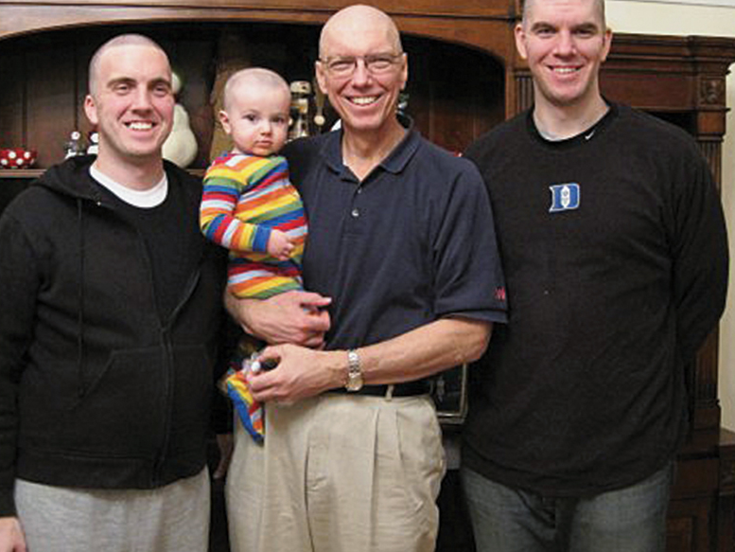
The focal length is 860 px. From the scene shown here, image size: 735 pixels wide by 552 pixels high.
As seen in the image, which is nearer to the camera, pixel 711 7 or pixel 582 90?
pixel 582 90

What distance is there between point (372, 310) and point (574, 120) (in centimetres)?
55

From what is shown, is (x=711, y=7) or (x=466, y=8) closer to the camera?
(x=466, y=8)

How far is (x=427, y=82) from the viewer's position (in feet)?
9.03

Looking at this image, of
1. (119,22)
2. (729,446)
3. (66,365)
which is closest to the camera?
(66,365)

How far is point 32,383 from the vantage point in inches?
59.5

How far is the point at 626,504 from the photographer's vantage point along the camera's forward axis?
1661 millimetres

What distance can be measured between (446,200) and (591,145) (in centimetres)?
32

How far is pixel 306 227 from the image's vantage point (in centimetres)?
163

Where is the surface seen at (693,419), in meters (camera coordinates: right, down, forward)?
(0.96, 0.42, 2.56)

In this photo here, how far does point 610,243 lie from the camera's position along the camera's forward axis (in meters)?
1.63

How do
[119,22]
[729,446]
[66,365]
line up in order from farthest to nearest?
[729,446] → [119,22] → [66,365]

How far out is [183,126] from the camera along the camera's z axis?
2421 millimetres

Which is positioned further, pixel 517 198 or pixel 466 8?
pixel 466 8

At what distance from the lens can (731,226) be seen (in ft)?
9.78

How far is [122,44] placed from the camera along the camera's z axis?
1.54 metres

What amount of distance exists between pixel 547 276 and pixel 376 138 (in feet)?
1.37

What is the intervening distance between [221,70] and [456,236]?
120cm

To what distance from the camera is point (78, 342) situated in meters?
1.49

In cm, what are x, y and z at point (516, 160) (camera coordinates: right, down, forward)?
(30, -23, 171)

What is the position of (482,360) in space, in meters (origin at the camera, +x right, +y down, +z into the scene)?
(0.23, 0.17, 1.75)

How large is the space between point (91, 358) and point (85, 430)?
4.9 inches

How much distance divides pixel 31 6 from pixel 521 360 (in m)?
1.44
